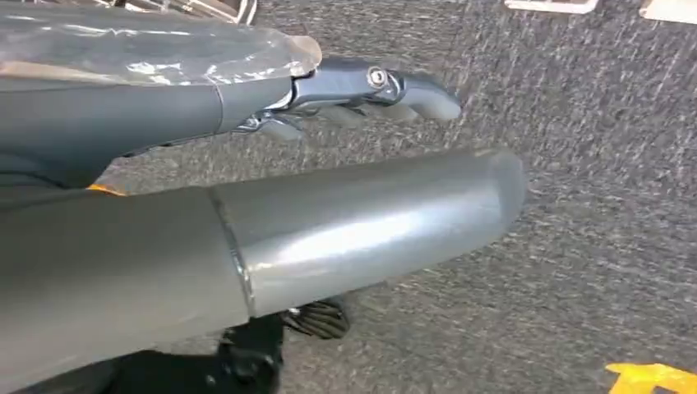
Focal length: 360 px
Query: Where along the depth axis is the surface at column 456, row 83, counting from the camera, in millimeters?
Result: Roughly 644 mm.
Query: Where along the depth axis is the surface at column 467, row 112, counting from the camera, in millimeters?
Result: Roughly 647 mm.
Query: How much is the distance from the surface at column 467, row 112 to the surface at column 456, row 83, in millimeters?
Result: It comes to 55 mm.
